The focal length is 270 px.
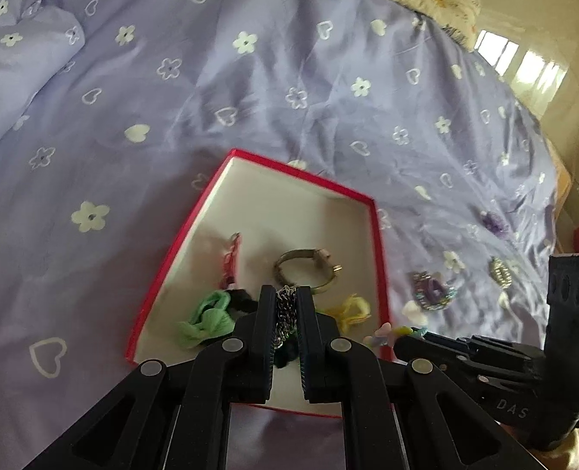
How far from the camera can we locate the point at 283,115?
425mm

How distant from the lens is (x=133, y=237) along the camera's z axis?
0.748 ft

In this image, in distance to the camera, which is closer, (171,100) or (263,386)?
(263,386)

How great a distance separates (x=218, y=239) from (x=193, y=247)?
0.095ft

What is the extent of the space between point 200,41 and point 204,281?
395 millimetres

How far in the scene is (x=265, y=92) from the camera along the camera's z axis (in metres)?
0.410

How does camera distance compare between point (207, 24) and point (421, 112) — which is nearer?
point (207, 24)

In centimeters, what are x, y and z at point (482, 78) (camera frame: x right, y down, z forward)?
(53.6, -42.2, 48.8)

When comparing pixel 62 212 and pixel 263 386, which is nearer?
pixel 263 386

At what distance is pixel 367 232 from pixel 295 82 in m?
0.301

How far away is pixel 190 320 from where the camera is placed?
198mm

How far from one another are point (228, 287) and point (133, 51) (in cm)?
44.9

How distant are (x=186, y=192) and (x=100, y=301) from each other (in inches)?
6.21

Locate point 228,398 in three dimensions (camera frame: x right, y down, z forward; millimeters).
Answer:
(-18, 48, 66)

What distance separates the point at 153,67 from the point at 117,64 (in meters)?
0.075

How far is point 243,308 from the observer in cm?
20.8

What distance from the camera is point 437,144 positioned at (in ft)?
1.786

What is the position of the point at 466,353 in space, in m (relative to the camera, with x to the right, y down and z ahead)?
(0.123, 0.083, 0.141)

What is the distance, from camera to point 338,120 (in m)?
0.469

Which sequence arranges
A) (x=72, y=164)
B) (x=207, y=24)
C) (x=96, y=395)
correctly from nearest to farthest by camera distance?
1. (x=96, y=395)
2. (x=72, y=164)
3. (x=207, y=24)

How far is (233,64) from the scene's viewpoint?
380 millimetres

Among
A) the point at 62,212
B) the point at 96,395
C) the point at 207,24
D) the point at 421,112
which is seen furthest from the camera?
the point at 421,112

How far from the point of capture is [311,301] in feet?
0.355
